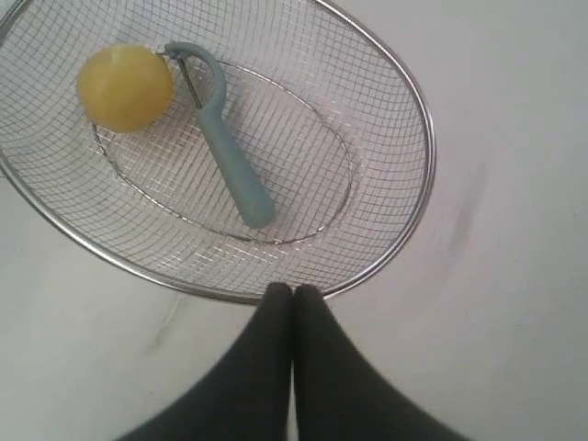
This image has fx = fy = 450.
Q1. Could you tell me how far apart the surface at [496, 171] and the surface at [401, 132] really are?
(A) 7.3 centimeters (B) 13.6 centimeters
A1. A

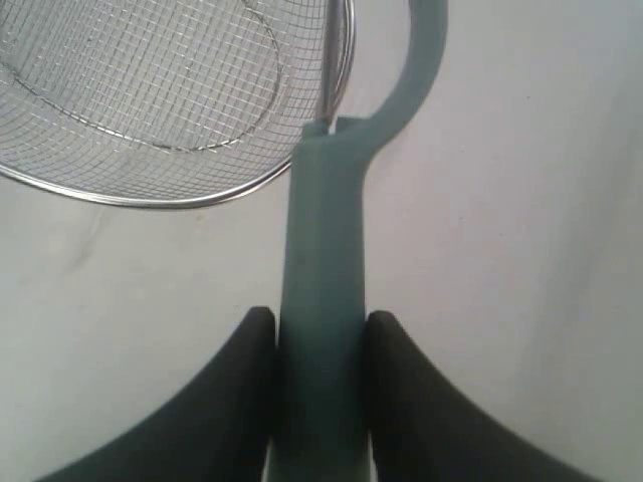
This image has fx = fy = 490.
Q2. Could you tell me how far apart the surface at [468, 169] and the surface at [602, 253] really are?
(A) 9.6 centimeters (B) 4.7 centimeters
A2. A

